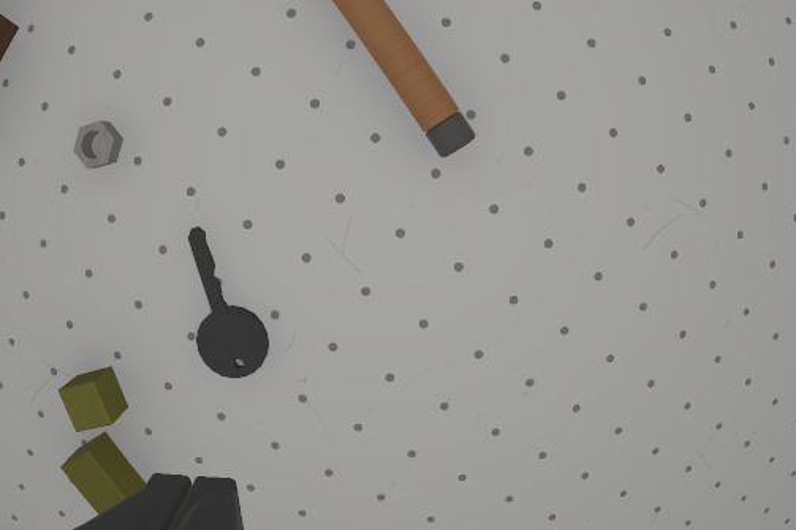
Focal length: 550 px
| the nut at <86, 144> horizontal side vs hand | left |
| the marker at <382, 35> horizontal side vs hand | right |
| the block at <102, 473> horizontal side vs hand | left |
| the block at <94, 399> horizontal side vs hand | left |
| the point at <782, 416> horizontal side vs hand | right |
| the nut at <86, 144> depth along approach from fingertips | 0.099 m |
